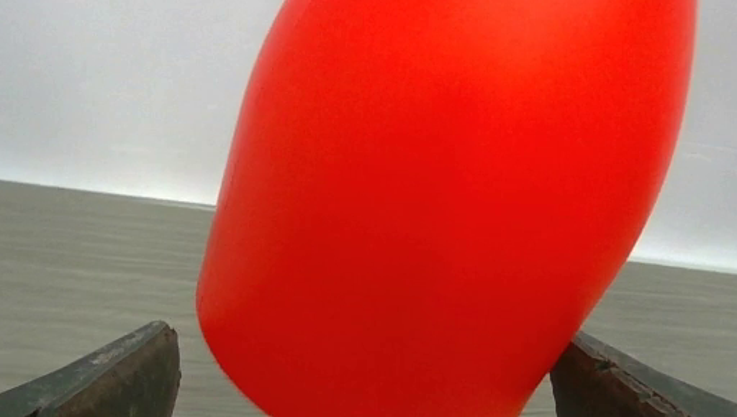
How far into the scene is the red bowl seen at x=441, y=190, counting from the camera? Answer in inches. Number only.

3.5

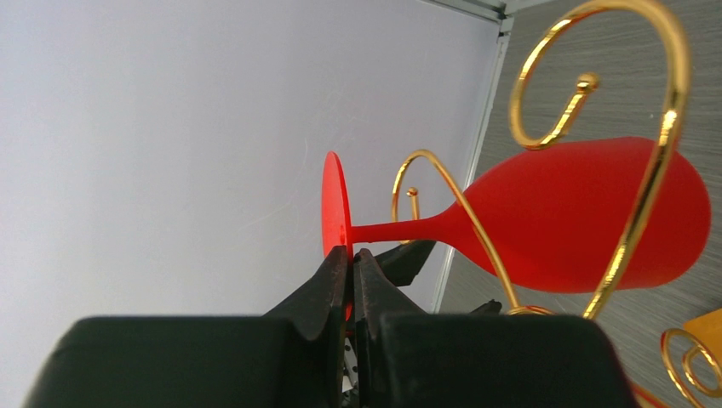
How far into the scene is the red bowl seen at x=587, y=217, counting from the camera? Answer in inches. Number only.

6.3

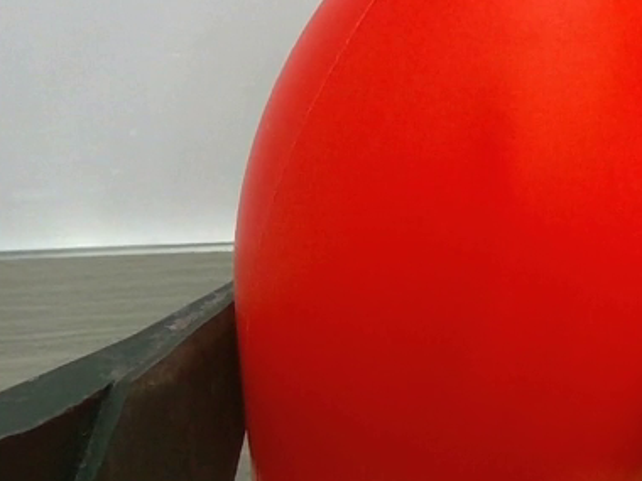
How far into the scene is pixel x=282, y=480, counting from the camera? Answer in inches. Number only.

4.6

